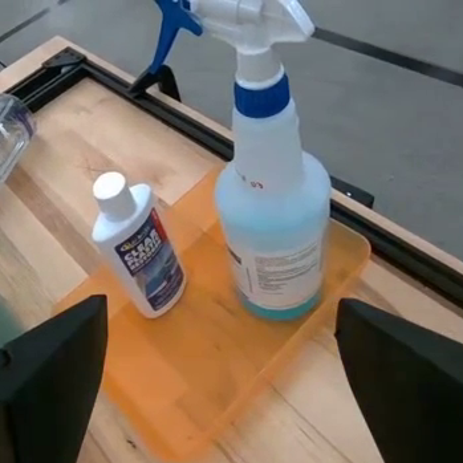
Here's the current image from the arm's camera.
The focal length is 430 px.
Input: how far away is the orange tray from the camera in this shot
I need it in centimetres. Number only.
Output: 38.8
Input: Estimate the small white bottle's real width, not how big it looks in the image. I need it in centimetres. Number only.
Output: 6.1
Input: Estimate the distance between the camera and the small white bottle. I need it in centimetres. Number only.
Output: 36.0
